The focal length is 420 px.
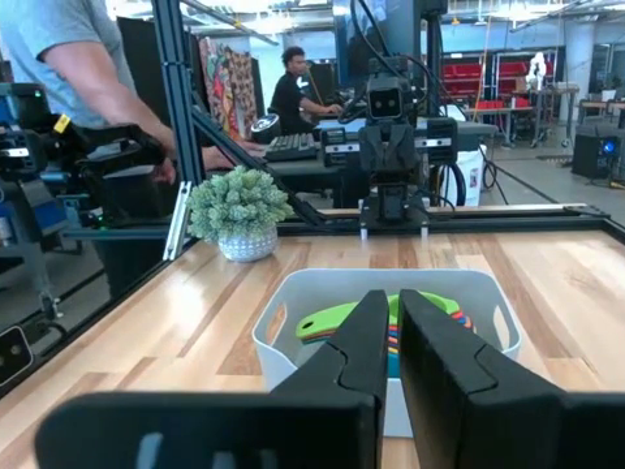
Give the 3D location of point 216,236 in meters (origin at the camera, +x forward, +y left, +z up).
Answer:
(0.639, 0.139, -0.003)

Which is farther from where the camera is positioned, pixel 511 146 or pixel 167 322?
pixel 511 146

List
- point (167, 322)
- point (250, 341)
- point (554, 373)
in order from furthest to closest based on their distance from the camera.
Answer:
1. point (167, 322)
2. point (250, 341)
3. point (554, 373)

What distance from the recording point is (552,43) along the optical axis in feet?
14.967

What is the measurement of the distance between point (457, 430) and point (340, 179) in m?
1.116

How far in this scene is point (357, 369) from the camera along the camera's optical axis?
65 mm

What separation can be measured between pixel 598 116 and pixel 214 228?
5328 mm

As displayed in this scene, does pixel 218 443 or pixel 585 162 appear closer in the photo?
pixel 218 443

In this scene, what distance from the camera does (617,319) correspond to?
426 mm

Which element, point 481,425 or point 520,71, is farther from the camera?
point 520,71

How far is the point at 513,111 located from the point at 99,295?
468.6cm

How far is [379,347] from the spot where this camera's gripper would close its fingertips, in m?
0.037

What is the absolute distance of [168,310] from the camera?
549 millimetres

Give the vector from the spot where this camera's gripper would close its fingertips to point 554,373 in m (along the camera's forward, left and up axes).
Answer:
(0.252, -0.197, -0.106)

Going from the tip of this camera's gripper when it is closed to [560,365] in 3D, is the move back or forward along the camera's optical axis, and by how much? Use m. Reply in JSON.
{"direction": "forward", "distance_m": 0.260}

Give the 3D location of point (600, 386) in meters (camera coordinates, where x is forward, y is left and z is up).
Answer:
(0.336, -0.247, -0.130)

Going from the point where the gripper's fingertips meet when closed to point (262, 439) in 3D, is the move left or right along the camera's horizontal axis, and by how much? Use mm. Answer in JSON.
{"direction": "left", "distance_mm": 25}

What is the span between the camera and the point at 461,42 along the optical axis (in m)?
4.795

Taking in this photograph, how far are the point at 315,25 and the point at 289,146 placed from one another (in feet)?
13.053

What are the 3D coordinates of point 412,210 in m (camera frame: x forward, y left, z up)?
(0.769, -0.185, 0.044)

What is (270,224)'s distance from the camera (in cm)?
65.2

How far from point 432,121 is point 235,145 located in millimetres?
365

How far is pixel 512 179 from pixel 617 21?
2.163m

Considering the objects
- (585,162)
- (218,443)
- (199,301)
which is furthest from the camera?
(585,162)

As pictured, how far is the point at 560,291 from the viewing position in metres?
0.498

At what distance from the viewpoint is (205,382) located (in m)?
0.403

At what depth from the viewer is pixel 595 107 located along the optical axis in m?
4.336
